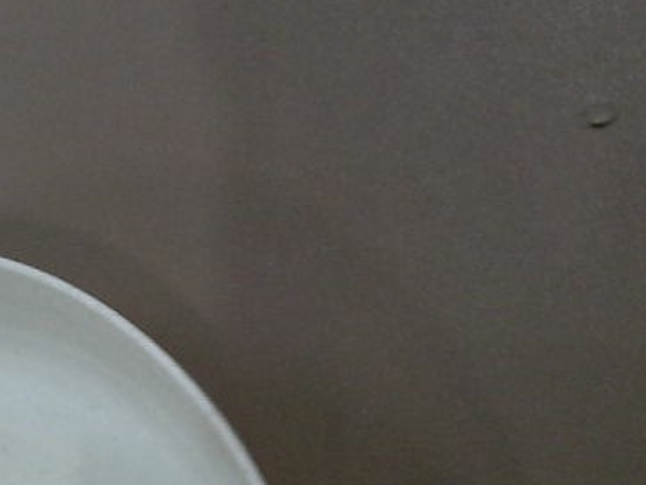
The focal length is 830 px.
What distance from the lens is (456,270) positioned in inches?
7.03

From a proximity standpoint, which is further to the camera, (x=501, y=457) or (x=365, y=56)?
(x=365, y=56)

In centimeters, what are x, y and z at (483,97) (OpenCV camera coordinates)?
(3.4, -3.1, 18.3)

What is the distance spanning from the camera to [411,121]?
18.6cm

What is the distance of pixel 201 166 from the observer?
19.8 cm

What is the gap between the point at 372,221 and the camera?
18.5cm

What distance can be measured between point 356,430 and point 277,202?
0.179 feet

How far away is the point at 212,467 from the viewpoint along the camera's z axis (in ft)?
0.594

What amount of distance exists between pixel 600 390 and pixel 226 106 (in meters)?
0.104

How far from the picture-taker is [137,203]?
201 mm

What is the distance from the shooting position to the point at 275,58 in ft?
0.646

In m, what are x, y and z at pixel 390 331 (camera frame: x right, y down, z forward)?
(0.014, 0.019, 0.180)

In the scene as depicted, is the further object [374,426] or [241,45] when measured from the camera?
[241,45]

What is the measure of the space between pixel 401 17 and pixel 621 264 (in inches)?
2.82

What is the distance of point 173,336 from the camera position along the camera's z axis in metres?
0.193

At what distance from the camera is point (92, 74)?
0.690ft

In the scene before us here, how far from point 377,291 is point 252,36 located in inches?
2.68

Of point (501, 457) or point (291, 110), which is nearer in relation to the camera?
point (501, 457)

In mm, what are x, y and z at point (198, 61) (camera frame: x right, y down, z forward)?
(-30, -44, 203)
